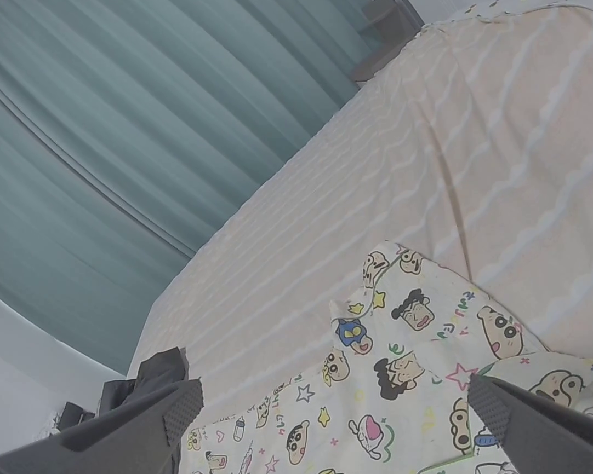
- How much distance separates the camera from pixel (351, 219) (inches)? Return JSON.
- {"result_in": 20.5}
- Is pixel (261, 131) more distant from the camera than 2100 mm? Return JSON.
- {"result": false}
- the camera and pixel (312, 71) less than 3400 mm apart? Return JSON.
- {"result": true}
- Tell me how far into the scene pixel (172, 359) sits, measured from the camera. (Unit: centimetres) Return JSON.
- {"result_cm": 68.9}
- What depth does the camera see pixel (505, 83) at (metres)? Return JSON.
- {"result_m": 0.297}
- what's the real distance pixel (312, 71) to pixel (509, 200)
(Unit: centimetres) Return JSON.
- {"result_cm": 135.8}
